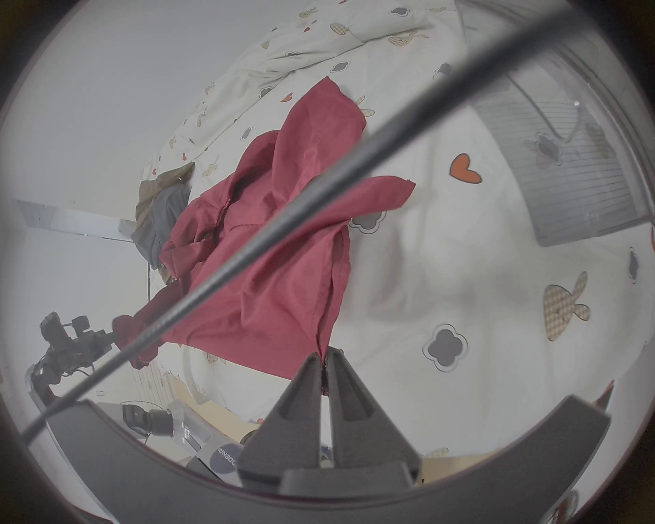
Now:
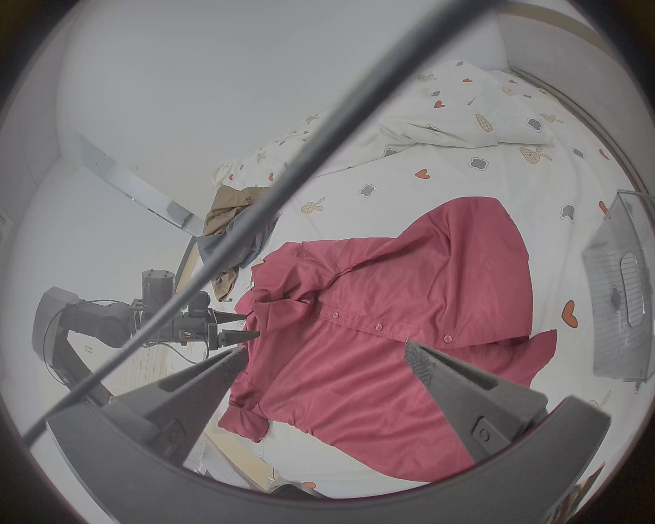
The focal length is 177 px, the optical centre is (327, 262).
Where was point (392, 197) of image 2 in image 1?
[262, 129]
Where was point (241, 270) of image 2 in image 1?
hidden
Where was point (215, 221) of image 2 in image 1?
[142, 216]
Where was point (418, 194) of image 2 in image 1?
[281, 118]
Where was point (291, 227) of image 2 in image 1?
[199, 194]
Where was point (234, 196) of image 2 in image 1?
[150, 186]
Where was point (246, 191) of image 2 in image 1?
[158, 178]
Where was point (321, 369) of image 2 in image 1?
hidden
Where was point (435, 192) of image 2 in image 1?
hidden
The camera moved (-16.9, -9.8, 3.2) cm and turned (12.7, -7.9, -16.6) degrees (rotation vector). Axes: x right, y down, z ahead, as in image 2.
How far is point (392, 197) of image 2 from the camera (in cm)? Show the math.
In image 1: (262, 129)
Lens distortion: too large to triangulate
Depth ~ 38.5 cm
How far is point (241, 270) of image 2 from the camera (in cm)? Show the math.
In image 1: hidden, so can't triangulate
Depth ~ 59.9 cm
